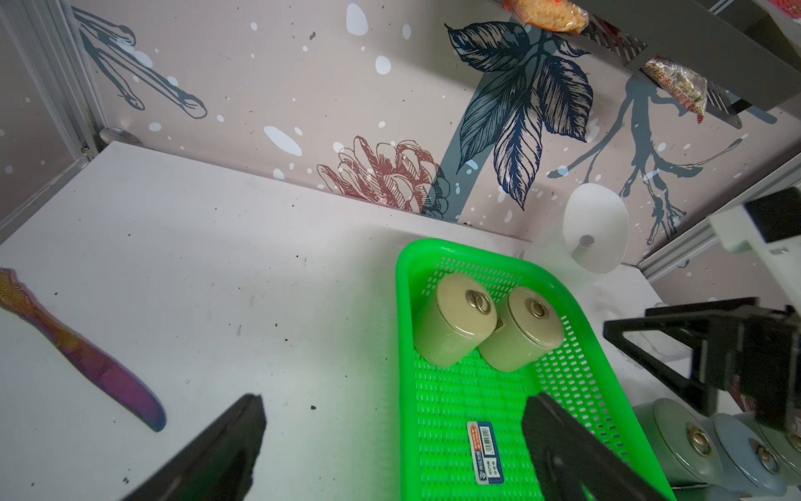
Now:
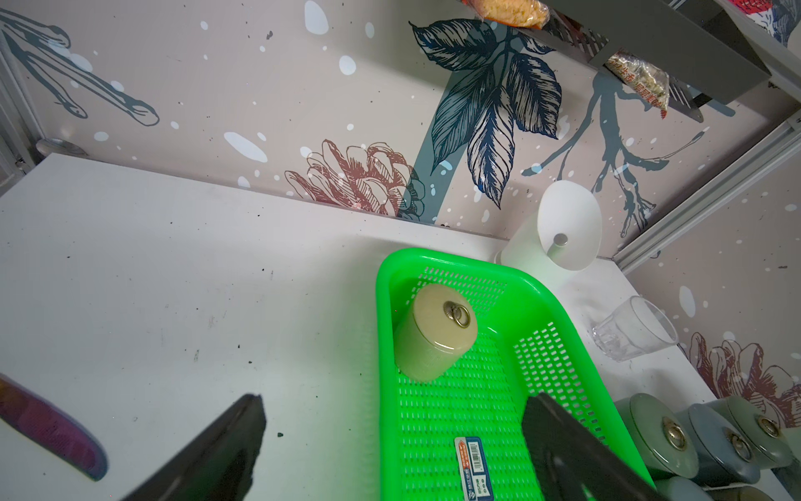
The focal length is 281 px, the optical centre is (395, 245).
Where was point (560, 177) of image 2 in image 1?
[586, 180]
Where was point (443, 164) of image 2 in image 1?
[469, 164]
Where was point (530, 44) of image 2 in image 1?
[563, 47]
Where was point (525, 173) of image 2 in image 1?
[550, 175]
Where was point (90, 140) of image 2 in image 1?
[145, 130]
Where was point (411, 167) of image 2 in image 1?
[437, 165]
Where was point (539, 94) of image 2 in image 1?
[569, 96]
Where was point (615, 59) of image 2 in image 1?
[652, 64]
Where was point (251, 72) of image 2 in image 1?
[293, 70]
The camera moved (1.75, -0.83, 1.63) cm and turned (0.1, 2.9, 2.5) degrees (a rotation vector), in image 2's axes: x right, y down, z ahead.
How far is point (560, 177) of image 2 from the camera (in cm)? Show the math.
Match in image 1: (586, 180)
Lens distortion: small
Without the rotation = (586, 180) rotated by (-0.1, -2.9, -2.5) degrees = (563, 175)
Shift in x = 563 - 560 = 3 px, too small to triangulate
Depth ≈ 58.6 cm
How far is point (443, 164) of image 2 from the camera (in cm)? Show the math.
Match in image 1: (469, 164)
Lens distortion: small
Without the rotation = (469, 164) rotated by (-0.1, -2.9, -2.5) degrees = (450, 163)
Shift in x = 450 - 443 = 7 px, too small to triangulate
Depth ≈ 52.1 cm
